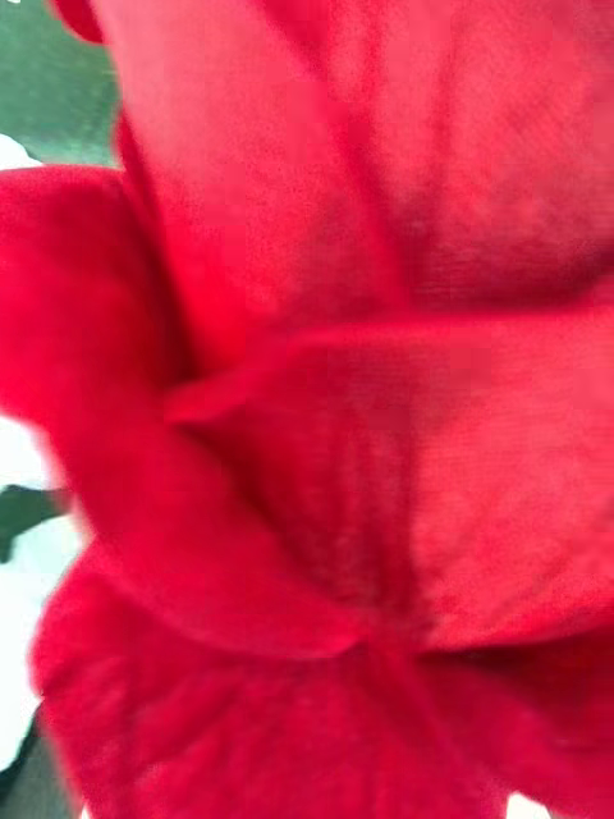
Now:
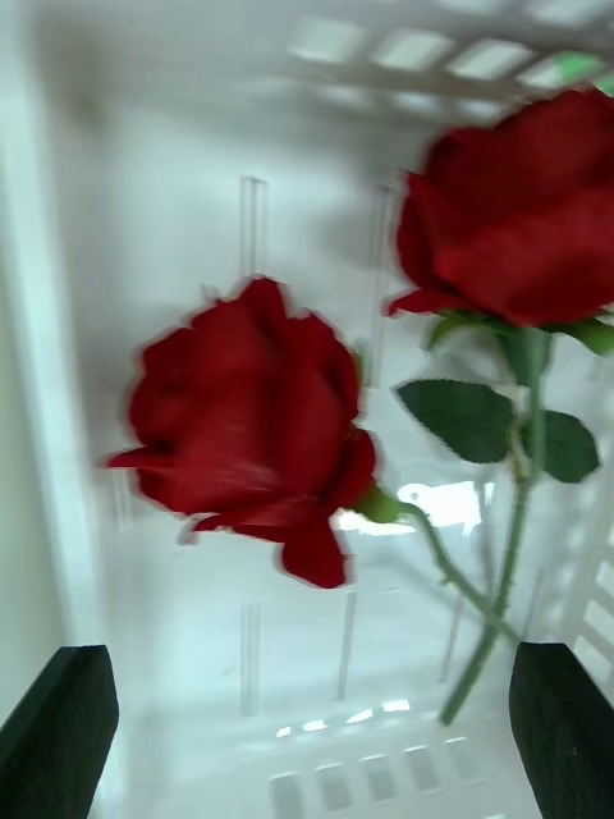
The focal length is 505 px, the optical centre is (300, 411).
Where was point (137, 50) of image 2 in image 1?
out of view
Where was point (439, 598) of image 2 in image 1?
out of view
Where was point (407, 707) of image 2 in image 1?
out of view
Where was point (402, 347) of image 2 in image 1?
out of view
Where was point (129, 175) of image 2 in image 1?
out of view
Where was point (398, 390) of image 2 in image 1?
out of view
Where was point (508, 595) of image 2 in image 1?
out of view
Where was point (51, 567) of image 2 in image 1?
out of view
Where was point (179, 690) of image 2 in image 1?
out of view
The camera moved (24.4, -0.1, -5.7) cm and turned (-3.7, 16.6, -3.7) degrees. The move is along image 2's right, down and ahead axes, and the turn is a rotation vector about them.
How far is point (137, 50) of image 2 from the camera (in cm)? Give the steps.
Match in image 1: out of view, so can't triangulate
Estimated depth ≈ 15.0 cm
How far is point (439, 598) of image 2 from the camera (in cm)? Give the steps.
Match in image 1: out of view, so can't triangulate
Estimated depth ≈ 24.8 cm
